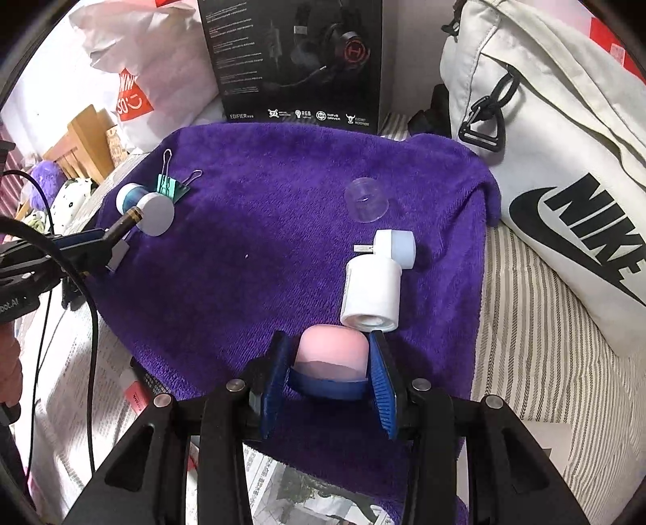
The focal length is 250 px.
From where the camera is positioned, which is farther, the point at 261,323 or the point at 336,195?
the point at 336,195

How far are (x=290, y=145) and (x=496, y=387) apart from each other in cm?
24.0

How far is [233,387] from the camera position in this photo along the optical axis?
0.075 metres

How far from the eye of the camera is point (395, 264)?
0.121 metres

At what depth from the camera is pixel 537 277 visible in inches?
5.65

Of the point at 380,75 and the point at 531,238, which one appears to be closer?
the point at 531,238

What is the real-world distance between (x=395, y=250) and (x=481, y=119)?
0.108 meters

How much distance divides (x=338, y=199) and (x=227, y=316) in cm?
11.4

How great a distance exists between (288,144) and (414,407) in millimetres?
214

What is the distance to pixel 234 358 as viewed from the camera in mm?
125

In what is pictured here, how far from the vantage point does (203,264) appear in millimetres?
159

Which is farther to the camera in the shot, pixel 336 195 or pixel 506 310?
pixel 336 195

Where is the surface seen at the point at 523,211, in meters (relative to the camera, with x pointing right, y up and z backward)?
(0.140, 0.045, -0.133)

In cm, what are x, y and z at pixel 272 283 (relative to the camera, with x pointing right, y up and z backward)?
(-3.4, -0.5, -14.8)

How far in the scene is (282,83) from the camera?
0.703 ft

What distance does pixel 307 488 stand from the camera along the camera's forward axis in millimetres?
91

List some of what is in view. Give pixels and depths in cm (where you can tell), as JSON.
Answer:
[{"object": "clear cap", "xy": [366, 200]}, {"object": "pink-capped jar", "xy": [333, 347], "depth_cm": 10.4}, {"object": "towel", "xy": [263, 182], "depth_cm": 20.0}, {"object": "white bottle", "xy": [372, 293], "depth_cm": 11.1}, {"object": "small white plug", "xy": [398, 246], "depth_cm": 12.9}]

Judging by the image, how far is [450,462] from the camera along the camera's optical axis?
0.146 feet
